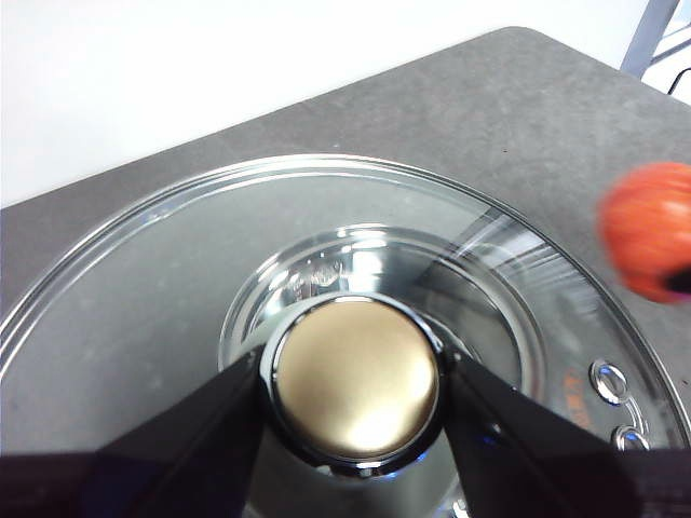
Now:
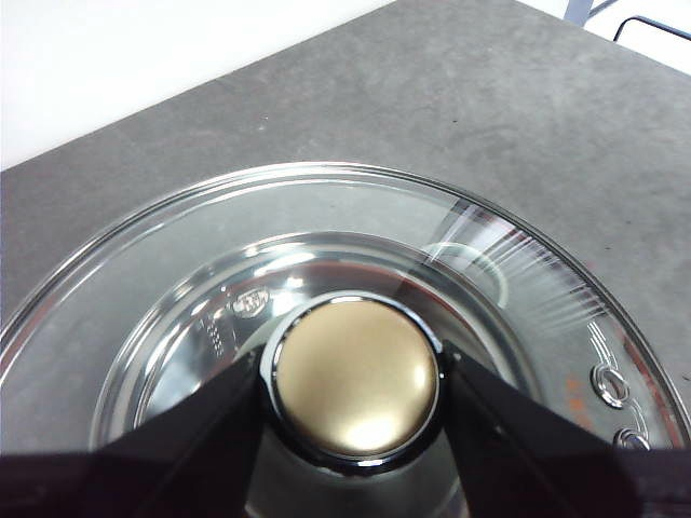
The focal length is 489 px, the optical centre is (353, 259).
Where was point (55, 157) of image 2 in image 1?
[170, 156]
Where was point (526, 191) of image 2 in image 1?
[562, 215]
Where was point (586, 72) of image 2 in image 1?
[631, 117]
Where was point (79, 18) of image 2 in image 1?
[204, 47]
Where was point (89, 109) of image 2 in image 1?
[200, 120]
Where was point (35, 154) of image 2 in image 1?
[154, 153]
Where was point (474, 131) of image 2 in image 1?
[521, 160]
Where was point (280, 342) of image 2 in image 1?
moved
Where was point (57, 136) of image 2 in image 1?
[173, 139]
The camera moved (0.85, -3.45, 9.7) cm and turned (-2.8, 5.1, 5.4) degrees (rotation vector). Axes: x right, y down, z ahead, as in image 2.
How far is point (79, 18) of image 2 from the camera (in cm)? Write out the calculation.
Same point in image 1: (204, 47)
Lens distortion: small
Without the rotation = (204, 47) rotated by (2.8, -5.1, -5.4) degrees = (129, 28)
Shift in x = 129 - 79 = 50 px
Pixels from centre = 129 - 353 = -224 px
Depth = (focal length * move right - pixels from centre * move ahead) / shift = (489 * 0.85 - (-224) * 9.7) / 50 = (415.65 - (-2172.8)) / 50 = 2588.45 / 50 = 51.8 cm
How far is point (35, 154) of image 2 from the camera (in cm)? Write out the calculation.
Same point in image 1: (154, 153)
Lens distortion: small
Without the rotation = (154, 153) rotated by (2.8, -5.1, -5.4) degrees = (88, 145)
Shift in x = 88 - 35 = 53 px
Pixels from centre = 88 - 353 = -265 px
Depth = (focal length * move right - pixels from centre * move ahead) / shift = (489 * 0.85 - (-265) * 9.7) / 53 = (415.65 - (-2570.5)) / 53 = 2986.15 / 53 = 56.3 cm
